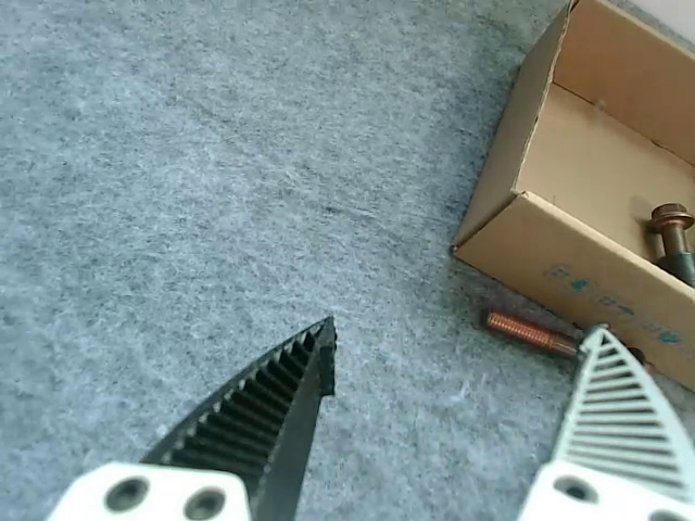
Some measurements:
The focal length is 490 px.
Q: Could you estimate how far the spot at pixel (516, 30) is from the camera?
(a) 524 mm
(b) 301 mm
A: (b) 301 mm
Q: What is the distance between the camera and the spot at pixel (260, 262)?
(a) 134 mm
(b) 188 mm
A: (b) 188 mm
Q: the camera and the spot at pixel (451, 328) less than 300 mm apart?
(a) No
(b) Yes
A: (b) Yes
